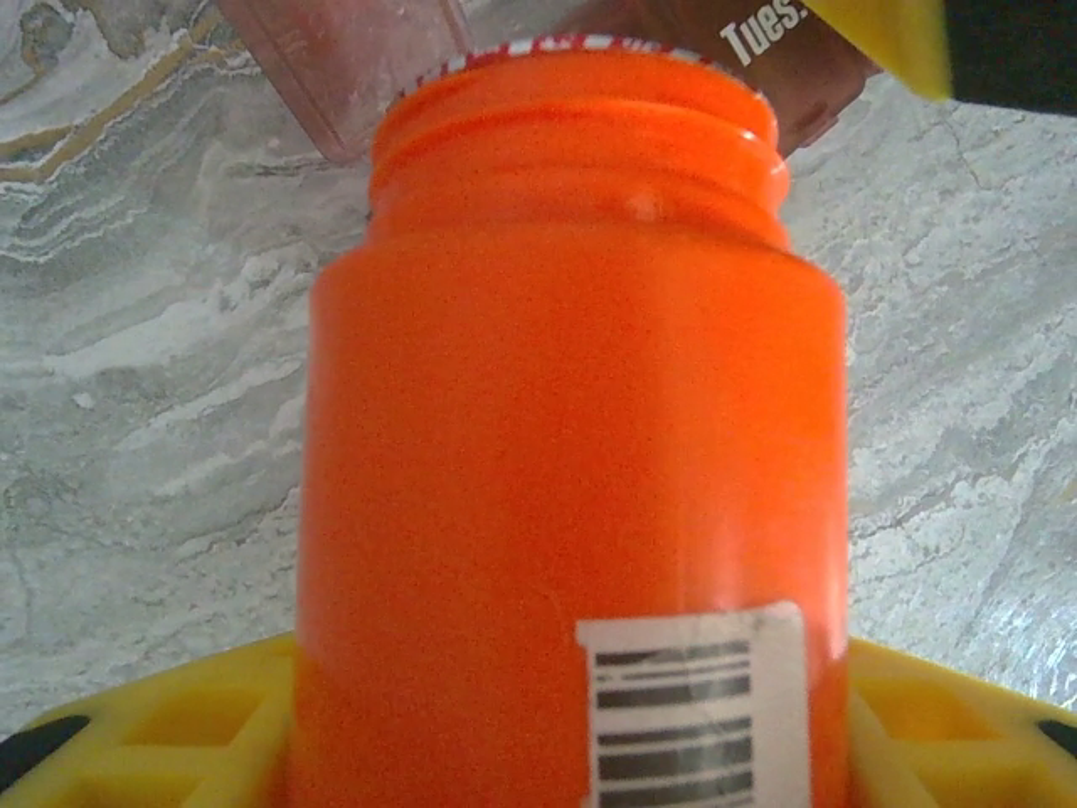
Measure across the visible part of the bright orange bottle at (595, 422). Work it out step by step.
Real size ~ 5.2 cm
Edges: (308, 422), (843, 422)
Apparent size = 843 - 308 = 535 px
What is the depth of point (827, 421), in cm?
6.3
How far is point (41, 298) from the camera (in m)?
0.105
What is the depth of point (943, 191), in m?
0.151
